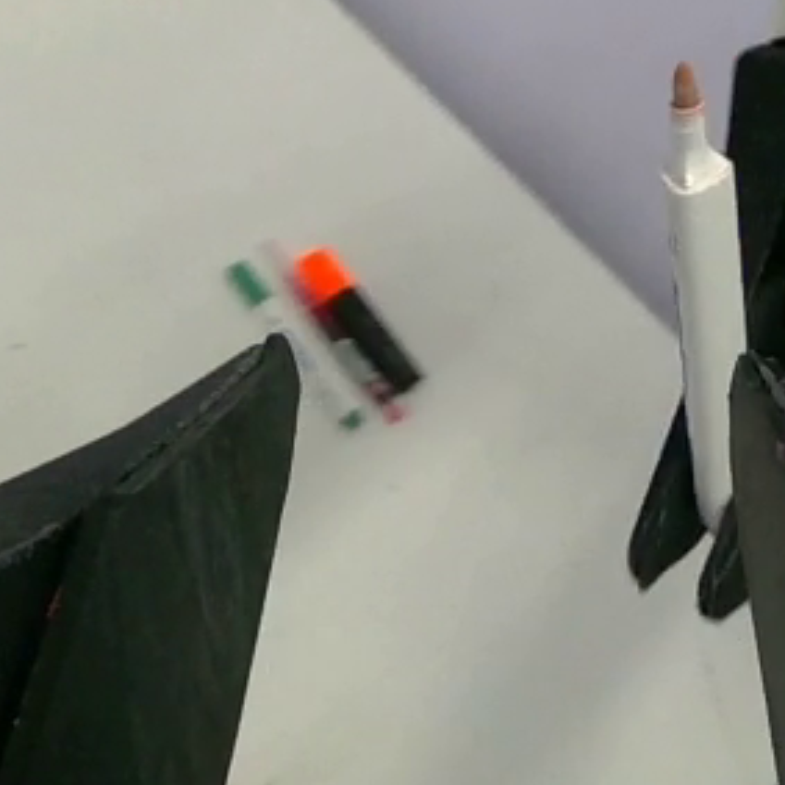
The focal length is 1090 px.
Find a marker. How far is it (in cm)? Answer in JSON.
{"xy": [328, 389], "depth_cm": 64.0}
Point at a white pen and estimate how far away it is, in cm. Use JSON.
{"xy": [700, 176], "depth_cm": 17.7}
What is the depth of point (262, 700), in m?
0.499
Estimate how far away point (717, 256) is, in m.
0.186
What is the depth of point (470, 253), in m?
0.795
